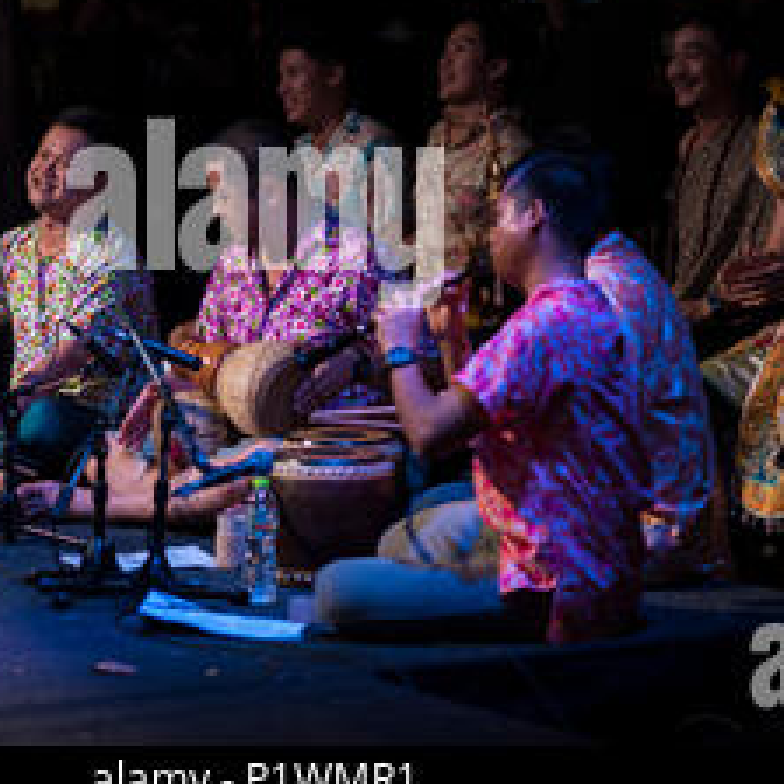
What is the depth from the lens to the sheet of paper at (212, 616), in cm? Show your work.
Edge pixels: (139, 604), (305, 638)
Physical size across the view ≈ 38.5 cm
Size in pixels = √((305 - 139)² + (638 - 604)²) = 169 px
Focal length ≈ 2620 px
Distance = focal length × physical size / size in pixels = 2620 × 38.5 / 169 = 596.9 cm
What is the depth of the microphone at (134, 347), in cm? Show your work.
Edge pixels: (89, 337), (199, 358)
Physical size across the view ≈ 27.6 cm
Size in pixels = √((199 - 89)² + (358 - 337)²) = 112 px
Distance = focal length × physical size / size in pixels = 2620 × 27.6 / 112 = 645.6 cm
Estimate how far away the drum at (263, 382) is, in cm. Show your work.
Edge pixels: (257, 341), (257, 436)
Physical size across the view ≈ 25.9 cm
Size in pixels = 436 - 341 = 95 px
Distance = focal length × physical size / size in pixels = 2620 × 25.9 / 95 = 714.3 cm
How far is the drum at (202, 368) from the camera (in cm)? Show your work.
Edge pixels: (225, 341), (202, 395)
Physical size across the view ≈ 16.8 cm
Size in pixels = √((225 - 202)² + (395 - 341)²) = 59 px
Distance = focal length × physical size / size in pixels = 2620 × 16.8 / 59 = 746.0 cm
